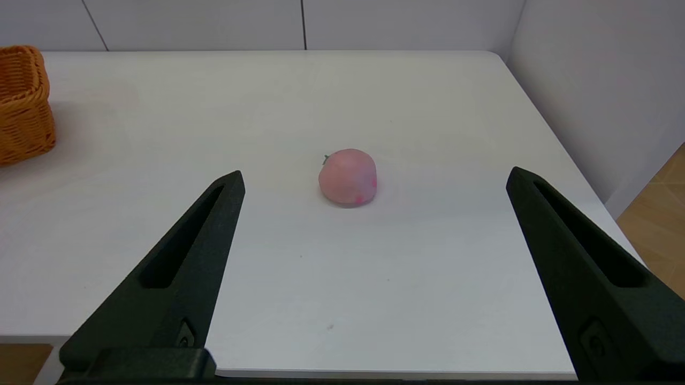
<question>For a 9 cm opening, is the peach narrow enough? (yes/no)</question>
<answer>yes</answer>
